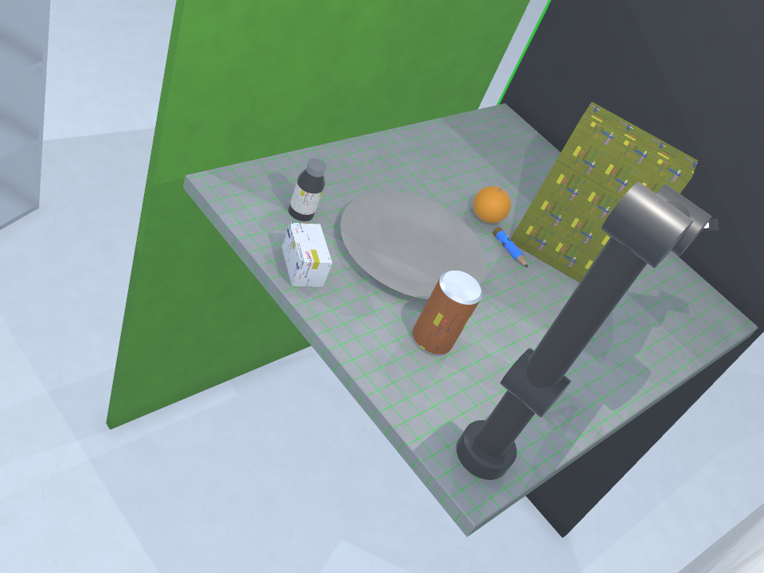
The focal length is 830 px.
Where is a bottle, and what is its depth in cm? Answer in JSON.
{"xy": [308, 191], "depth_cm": 131.8}
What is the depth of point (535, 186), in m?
1.660
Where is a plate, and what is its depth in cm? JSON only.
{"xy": [409, 241], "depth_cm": 140.7}
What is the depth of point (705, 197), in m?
1.576
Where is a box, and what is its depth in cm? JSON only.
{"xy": [306, 255], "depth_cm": 122.8}
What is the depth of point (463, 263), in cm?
140.4
